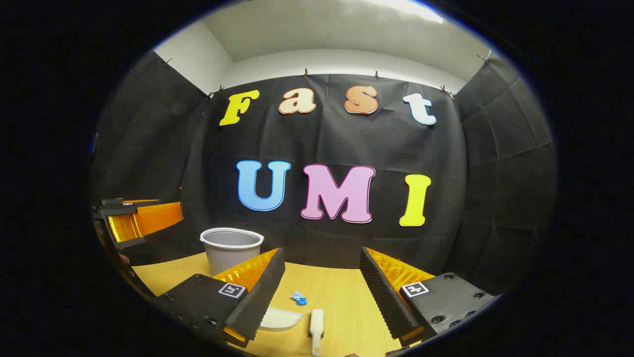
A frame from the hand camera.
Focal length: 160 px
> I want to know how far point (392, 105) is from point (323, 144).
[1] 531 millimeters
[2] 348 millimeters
[1] 531 millimeters
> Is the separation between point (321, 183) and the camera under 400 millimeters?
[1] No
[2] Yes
[1] No
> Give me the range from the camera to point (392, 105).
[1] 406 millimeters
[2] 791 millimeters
[2] 791 millimeters
